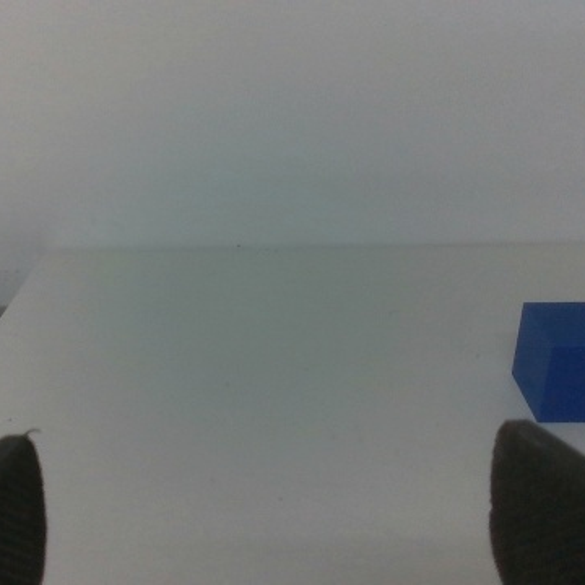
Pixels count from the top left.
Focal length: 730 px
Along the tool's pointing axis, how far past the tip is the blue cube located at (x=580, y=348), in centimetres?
25.3 cm or so.
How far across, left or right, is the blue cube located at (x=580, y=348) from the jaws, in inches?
Best guess: 6.9 in to the right.
